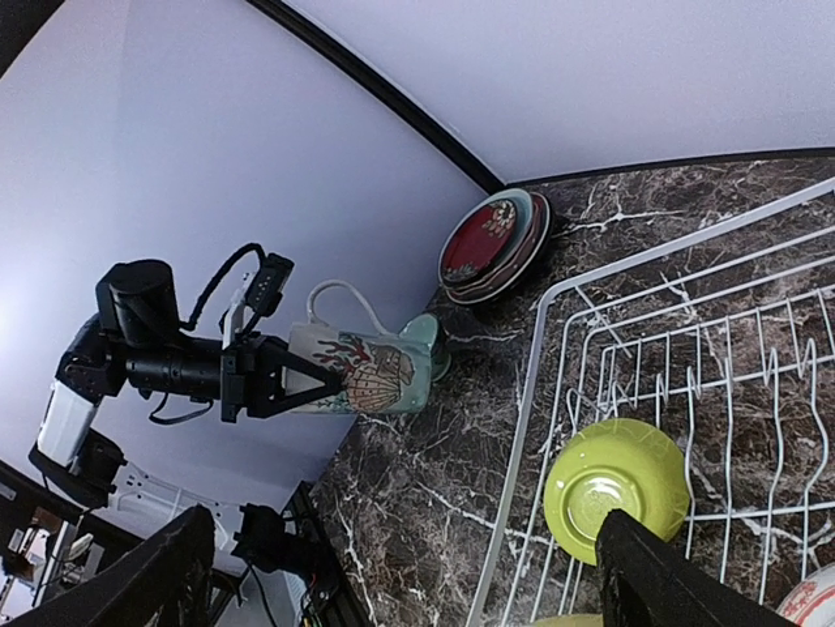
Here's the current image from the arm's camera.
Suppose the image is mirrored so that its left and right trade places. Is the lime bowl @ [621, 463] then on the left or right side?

left

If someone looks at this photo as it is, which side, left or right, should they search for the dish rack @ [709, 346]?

right

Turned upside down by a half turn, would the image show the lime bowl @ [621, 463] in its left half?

yes

